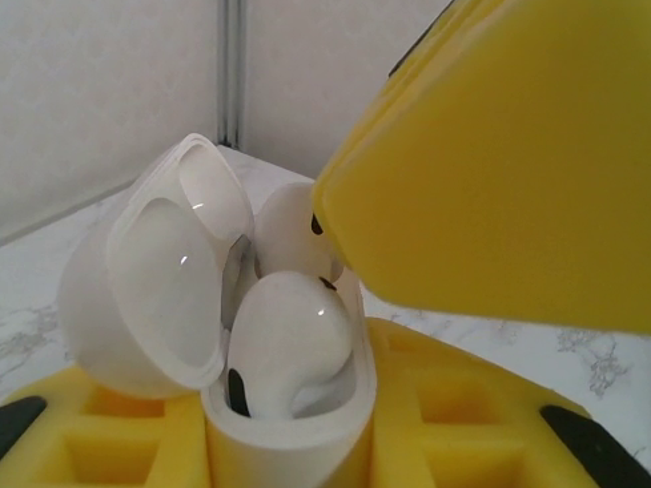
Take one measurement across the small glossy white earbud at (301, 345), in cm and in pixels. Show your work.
Real size ≈ 1.6 cm
Opposite edges: (229, 345), (352, 345)
Size in pixels = 352 - 229 = 123 px
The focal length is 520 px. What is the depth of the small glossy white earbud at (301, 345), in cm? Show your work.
Distance = focal length · real size / size in pixels = 520 · 1.6 / 123 = 6.8 cm
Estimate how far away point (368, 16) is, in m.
0.724
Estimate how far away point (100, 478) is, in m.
0.058
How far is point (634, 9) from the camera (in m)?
0.031
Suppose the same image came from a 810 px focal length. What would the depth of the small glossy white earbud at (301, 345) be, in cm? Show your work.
Distance = focal length · real size / size in pixels = 810 · 1.6 / 123 = 10.5 cm
